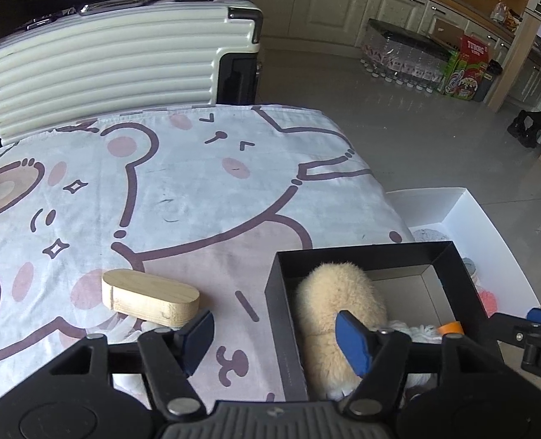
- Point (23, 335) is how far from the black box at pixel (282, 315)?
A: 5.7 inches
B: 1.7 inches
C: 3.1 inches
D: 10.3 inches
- D
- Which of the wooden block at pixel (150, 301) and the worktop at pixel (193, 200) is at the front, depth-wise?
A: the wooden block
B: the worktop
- A
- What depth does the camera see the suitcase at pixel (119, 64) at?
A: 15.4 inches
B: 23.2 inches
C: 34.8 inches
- A
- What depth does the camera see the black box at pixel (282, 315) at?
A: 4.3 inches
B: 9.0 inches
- B
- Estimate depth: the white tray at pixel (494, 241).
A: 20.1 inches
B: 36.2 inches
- A
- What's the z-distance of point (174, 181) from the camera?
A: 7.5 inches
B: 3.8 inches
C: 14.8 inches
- C
